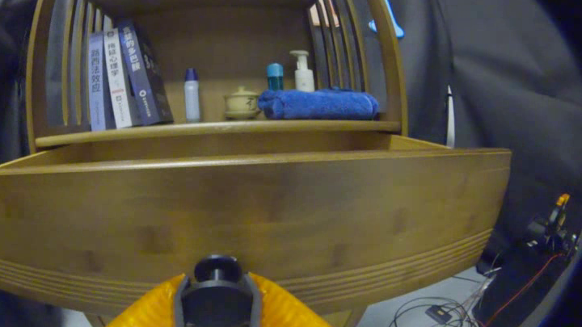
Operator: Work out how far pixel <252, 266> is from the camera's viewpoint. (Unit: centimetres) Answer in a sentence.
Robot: Measured from the camera, pixel <252, 266> is 14.6 centimeters away.
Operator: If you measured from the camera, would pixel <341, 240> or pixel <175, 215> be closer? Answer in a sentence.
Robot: Comparing pixel <341, 240> with pixel <175, 215>, the nearer to the camera is pixel <175, 215>.
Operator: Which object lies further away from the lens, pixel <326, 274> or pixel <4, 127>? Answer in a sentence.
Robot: Between pixel <326, 274> and pixel <4, 127>, the more distant from the lens is pixel <4, 127>.
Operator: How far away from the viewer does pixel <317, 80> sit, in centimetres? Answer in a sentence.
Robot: In camera coordinates, pixel <317, 80> has a depth of 66.5 centimeters.
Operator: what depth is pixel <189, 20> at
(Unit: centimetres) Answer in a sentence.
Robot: In this image, the depth of pixel <189, 20> is roughly 56.7 centimeters.
